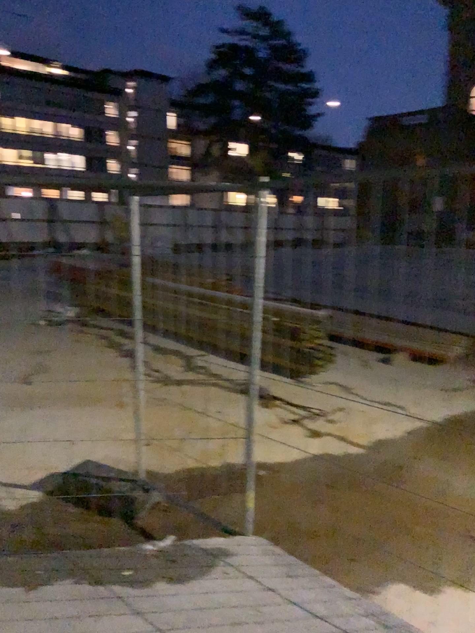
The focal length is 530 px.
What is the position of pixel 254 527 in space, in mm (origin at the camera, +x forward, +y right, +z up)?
(3131, 109, -1294)

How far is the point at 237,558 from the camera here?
7.89 feet

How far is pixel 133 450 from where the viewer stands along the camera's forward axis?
13.0 ft

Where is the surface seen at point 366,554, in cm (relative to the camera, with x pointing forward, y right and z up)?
(285, 70, -133)

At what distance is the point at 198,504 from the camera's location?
334cm

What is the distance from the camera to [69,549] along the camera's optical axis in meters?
2.60

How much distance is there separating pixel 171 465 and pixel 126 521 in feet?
2.64

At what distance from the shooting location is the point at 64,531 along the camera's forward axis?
2801 mm

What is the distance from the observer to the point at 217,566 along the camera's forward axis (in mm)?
2359

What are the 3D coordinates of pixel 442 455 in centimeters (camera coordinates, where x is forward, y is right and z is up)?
(413, 162, -114)

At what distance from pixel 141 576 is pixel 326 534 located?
1.19m

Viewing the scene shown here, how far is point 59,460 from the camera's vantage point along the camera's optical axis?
3836 mm

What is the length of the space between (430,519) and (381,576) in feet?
2.35

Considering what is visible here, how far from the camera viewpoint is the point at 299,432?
14.4 feet

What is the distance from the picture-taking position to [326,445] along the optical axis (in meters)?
4.23
